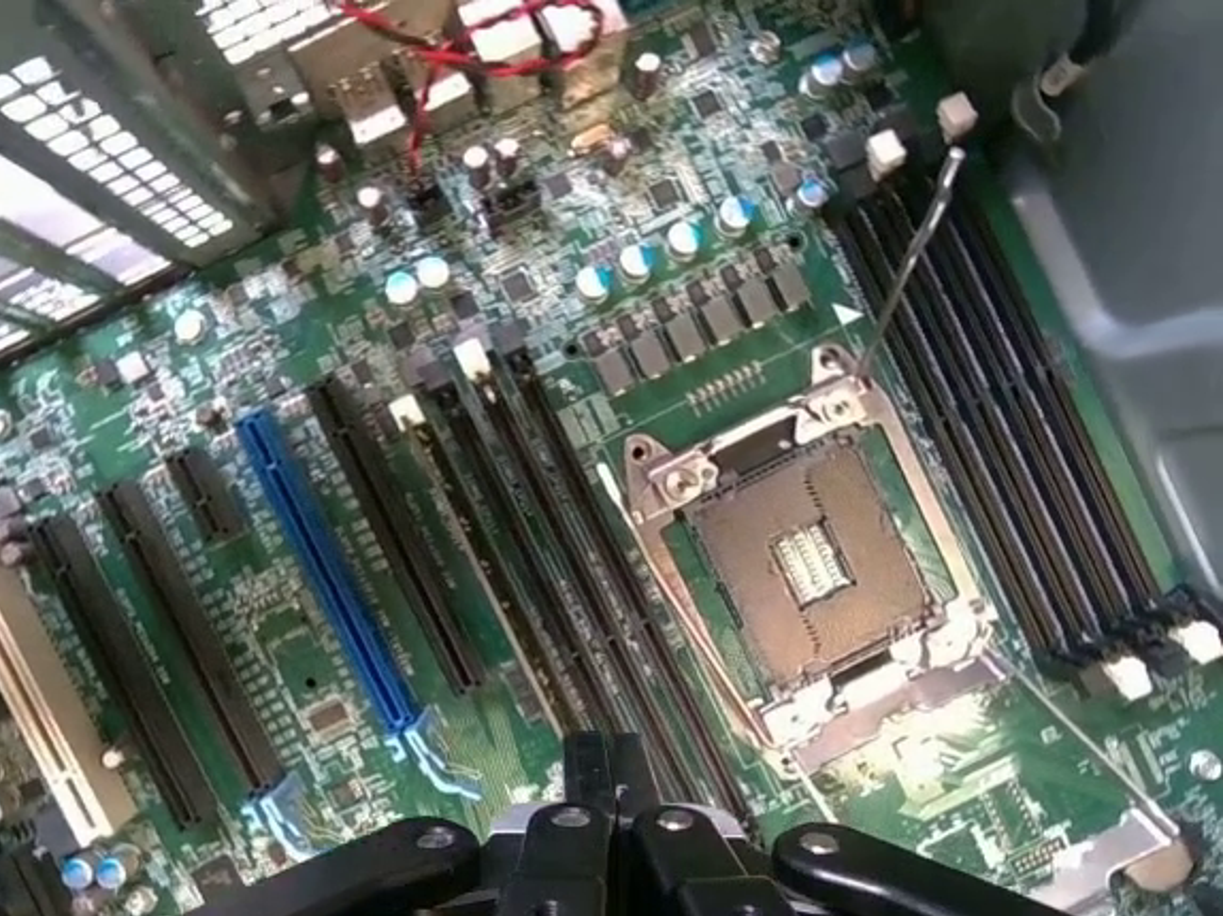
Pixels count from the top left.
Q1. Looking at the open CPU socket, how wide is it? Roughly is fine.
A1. Somewhere near 8 cm.

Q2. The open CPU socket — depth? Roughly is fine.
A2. It's roughly 23 cm from the lens.

